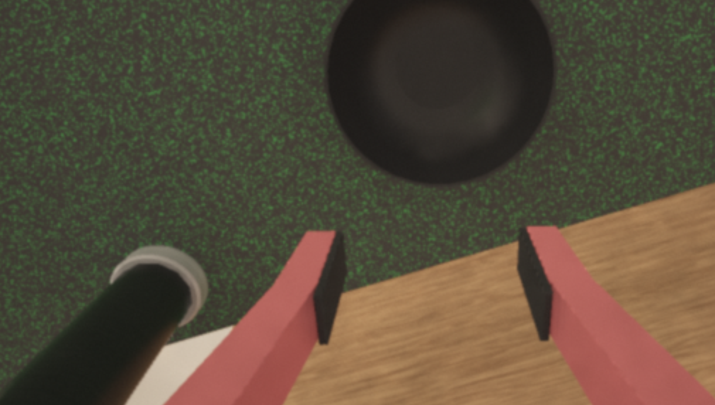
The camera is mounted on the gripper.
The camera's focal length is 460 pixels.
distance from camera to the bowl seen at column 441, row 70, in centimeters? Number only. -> 39.7
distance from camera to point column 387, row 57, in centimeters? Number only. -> 39.7
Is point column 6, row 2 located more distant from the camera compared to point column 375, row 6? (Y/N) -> Y
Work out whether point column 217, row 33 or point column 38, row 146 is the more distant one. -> point column 38, row 146
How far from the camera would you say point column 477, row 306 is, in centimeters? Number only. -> 89.1
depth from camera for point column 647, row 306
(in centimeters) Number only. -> 71.5
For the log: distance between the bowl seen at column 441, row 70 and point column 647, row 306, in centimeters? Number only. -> 58.7
